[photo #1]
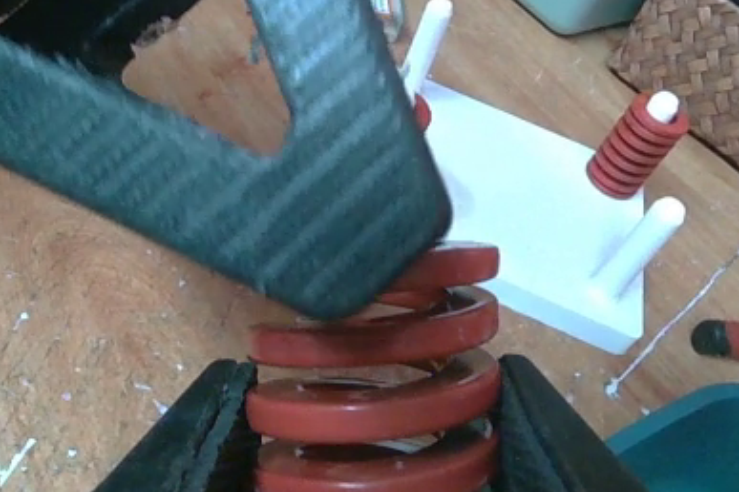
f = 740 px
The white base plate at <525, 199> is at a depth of 37.0 cm.
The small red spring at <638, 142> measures 2.9 cm across.
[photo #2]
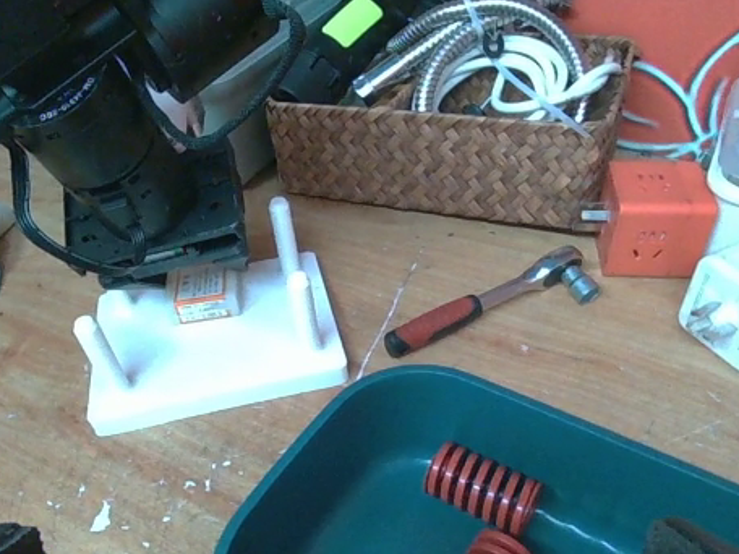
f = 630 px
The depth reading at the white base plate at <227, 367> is 39.2 cm.
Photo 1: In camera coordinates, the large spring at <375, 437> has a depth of 7.5 cm.
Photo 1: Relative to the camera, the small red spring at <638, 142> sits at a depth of 36.7 cm.
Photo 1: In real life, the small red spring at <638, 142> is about 6.2 cm long.
